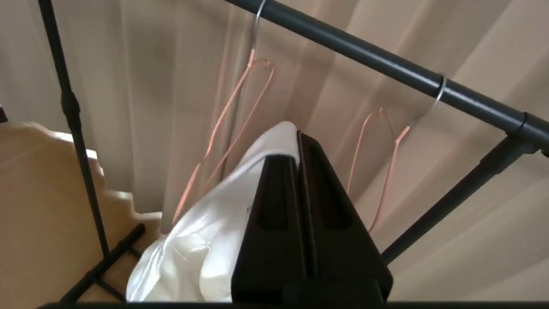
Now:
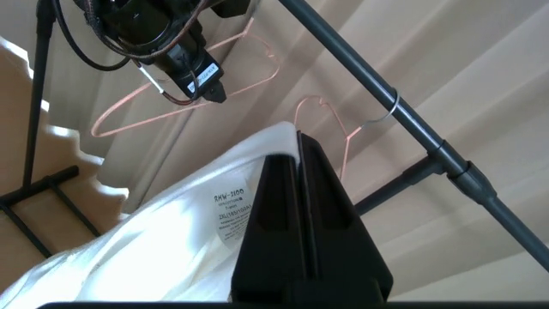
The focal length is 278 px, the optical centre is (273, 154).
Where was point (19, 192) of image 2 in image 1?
[103, 263]
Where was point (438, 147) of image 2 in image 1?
[521, 124]
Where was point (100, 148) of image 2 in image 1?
[155, 203]
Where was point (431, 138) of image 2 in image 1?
[506, 116]
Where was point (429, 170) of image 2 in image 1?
[516, 152]
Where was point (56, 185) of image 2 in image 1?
[130, 247]
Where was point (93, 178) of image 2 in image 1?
[158, 230]
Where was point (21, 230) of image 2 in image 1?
[114, 296]
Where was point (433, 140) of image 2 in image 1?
[511, 118]
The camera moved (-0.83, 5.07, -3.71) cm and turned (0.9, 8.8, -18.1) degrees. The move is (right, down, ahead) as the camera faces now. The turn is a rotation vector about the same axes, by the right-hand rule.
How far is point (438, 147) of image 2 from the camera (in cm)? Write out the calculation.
In image 1: (521, 124)
Lens distortion: small
With the camera's turn undone = (521, 124) rotated by (-0.9, -8.8, 18.1) degrees = (451, 195)
Parallax in y = 195 - 147 = 48 px
Pixels from centre = 195 - 154 = 41 px
Depth = (focal length · move down - pixels from centre · move ahead) / parallax = (278 · 5.07 - 41 · (-3.71)) / 48 = (1409.46 - (-152.11)) / 48 = 1561.57 / 48 = 32.5 cm
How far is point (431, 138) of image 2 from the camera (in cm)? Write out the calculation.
In image 1: (506, 116)
Lens distortion: small
With the camera's turn undone = (506, 116) rotated by (-0.9, -8.8, 18.1) degrees = (441, 184)
Parallax in y = 184 - 138 = 46 px
Pixels from centre = 184 - 154 = 30 px
Depth = (focal length · move down - pixels from centre · move ahead) / parallax = (278 · 5.07 - 30 · (-3.71)) / 46 = (1409.46 - (-111.3)) / 46 = 1520.76 / 46 = 33.1 cm
